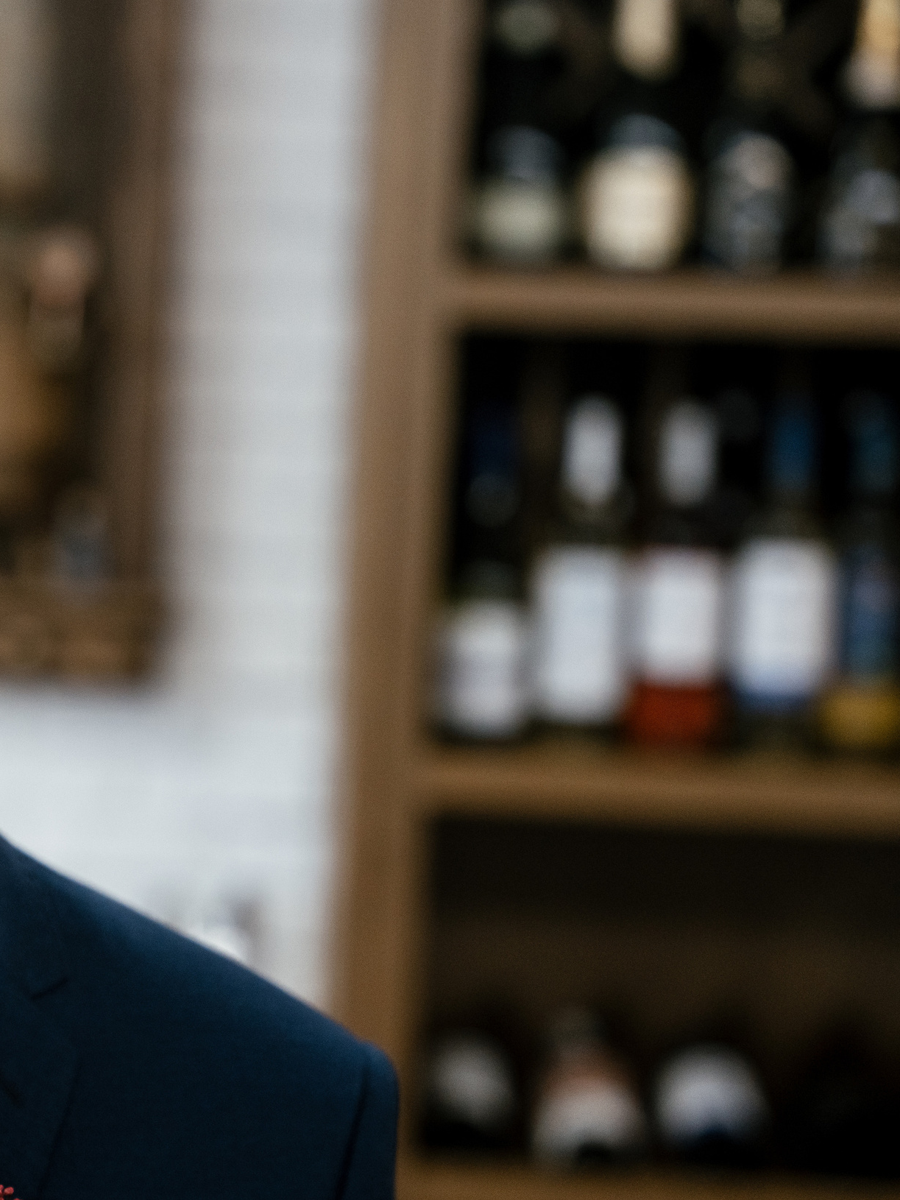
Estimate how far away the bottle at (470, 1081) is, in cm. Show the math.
Opposite edges: (470, 1029), (470, 1147)
Physical size ≈ 10.6 cm
Size in pixels = 1147 - 1029 = 118 px
Focal length ≈ 3660 px
Distance from the camera = focal length × physical size / size in pixels = 3660 × 10.6 / 118 = 328.8 cm
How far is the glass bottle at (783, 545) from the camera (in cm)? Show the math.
Opposite edges: (792, 385), (778, 748)
Physical size ≈ 30.8 cm
Size in pixels = √((792 - 778)² + (748 - 385)²) = 363 px
Distance from the camera = focal length × physical size / size in pixels = 3660 × 30.8 / 363 = 310.5 cm
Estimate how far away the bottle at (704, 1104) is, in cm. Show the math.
Opposite edges: (711, 1043), (711, 1162)
Physical size ≈ 10.5 cm
Size in pixels = 1162 - 1043 = 119 px
Distance from the camera = focal length × physical size / size in pixels = 3660 × 10.5 / 119 = 322.9 cm
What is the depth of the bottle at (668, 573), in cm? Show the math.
Opposite edges: (692, 398), (671, 748)
Physical size ≈ 29.9 cm
Size in pixels = √((692 - 671)² + (748 - 398)²) = 351 px
Distance from the camera = focal length × physical size / size in pixels = 3660 × 29.9 / 351 = 311.8 cm
